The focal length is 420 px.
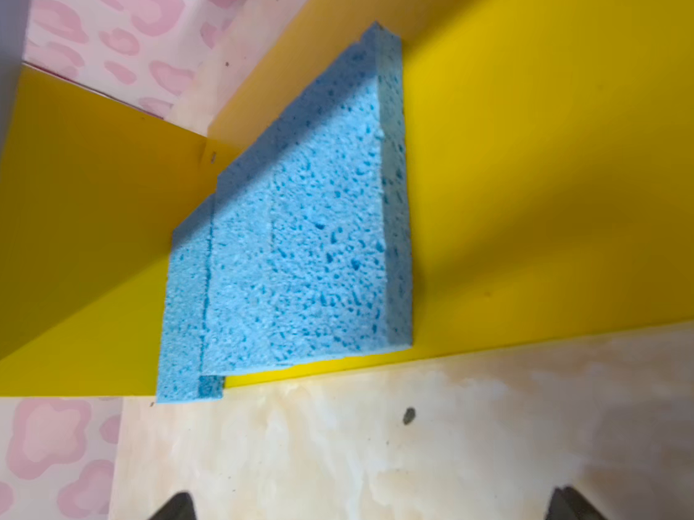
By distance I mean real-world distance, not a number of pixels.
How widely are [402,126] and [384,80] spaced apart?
1.7cm

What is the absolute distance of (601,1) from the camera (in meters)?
0.109

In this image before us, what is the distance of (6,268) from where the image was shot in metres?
0.257

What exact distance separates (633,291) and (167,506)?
0.110 metres

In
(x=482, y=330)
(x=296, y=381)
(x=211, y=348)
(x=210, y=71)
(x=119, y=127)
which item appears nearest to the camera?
(x=482, y=330)

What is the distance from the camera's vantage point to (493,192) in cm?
12.4

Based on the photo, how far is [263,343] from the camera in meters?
0.190

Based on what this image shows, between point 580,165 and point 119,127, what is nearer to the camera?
point 580,165

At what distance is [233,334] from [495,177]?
0.490 ft

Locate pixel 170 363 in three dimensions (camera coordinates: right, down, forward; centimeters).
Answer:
(-11.4, 6.4, 27.7)

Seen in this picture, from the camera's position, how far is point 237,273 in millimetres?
225

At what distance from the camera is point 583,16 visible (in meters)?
0.112

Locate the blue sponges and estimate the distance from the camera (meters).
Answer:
[308, 241], 0.177 meters

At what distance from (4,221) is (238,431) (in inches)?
7.18

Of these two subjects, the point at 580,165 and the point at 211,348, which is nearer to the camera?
the point at 580,165

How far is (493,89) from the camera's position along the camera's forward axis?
0.430 feet

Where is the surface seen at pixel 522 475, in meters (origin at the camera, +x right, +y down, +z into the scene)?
(0.050, 0.058, 0.113)

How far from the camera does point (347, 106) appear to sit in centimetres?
16.9
